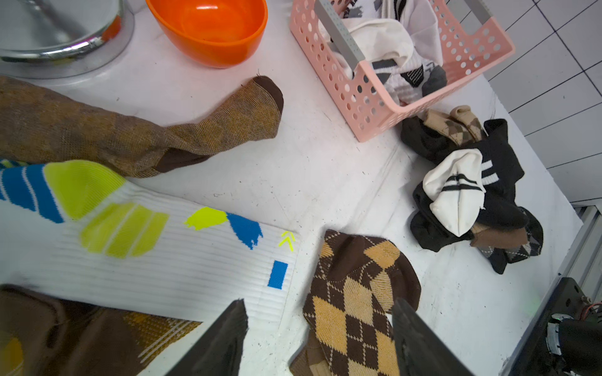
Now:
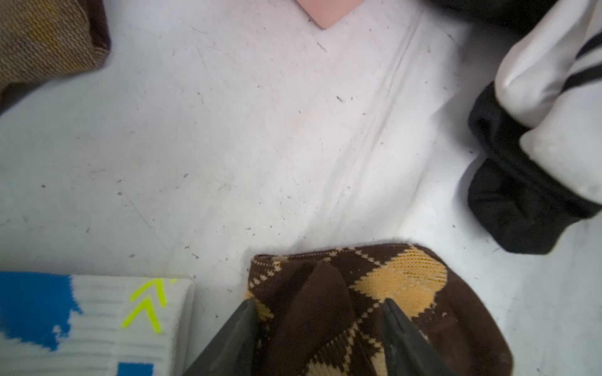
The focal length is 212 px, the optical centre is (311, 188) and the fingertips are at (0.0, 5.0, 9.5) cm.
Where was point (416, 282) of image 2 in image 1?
[387, 254]
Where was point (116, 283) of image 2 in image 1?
[274, 229]
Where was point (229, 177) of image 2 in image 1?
[317, 195]
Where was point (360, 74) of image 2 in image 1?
[372, 164]
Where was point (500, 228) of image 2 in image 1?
[420, 238]
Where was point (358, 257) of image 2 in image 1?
[366, 240]
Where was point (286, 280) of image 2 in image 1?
[341, 240]
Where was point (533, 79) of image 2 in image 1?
[434, 184]
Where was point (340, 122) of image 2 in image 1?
[362, 183]
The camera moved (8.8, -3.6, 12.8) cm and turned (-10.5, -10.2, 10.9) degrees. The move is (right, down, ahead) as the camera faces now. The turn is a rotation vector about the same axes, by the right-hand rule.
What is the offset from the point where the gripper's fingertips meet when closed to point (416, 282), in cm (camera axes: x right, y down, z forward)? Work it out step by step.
In image 1: (387, 254)
Lens distortion: small
Corrected for the turn = (387, 254) rotated by (10.5, 10.2, -10.9) degrees = (438, 197)
Parallax in y = 197 - 282 = -85 px
Pixels from centre = 197 - 188 = 9 px
Depth = (focal length × move down - pixels from centre × move ahead) / parallax = (212 × (-3.6) - 9 × 12.8) / (-85) = (-763.2 - 115.2) / (-85) = -878.4 / (-85) = 10.3 cm
Right of the camera ≈ 5.1 cm
Down from the camera ≈ 4.3 cm
Offset = (right, down, depth) - fingertips = (5.1, 4.3, 10.3) - (0.0, 5.0, 9.5) = (5.1, -0.7, 0.8) cm
Between the fingers? no
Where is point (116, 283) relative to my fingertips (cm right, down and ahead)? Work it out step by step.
In image 1: (274, 229)
Lens distortion: small
Corrected for the turn = (274, 229) rotated by (10.5, 10.2, -10.9) degrees = (317, 192)
Parallax in x = 317 - 116 = 201 px
Pixels from centre = 317 - 311 = 6 px
Depth = (focal length × move right - pixels from centre × move ahead) / parallax = (212 × 8.8 - 6 × 12.8) / 201 = (1865.6 - 76.8) / 201 = 1788.8 / 201 = 8.9 cm
Right of the camera ≈ -8.3 cm
Down from the camera ≈ 3.7 cm
Offset = (right, down, depth) - fingertips = (-8.3, 3.7, 8.9) - (0.0, 5.0, 9.5) = (-8.3, -1.3, -0.6) cm
Between the fingers? no
